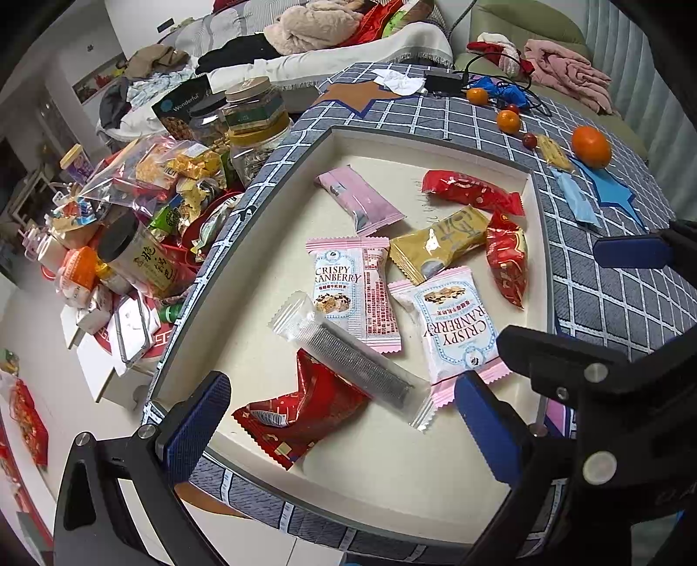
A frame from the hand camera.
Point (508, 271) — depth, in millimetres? About 139 mm from the camera.
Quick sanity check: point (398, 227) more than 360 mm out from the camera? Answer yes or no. no
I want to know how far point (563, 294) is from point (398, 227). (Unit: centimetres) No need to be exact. Close to 15 cm.
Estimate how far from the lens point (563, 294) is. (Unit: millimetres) Its depth is about 160 mm.
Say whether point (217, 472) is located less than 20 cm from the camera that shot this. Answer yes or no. yes
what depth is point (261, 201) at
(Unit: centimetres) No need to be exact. I'd estimate 23 cm.
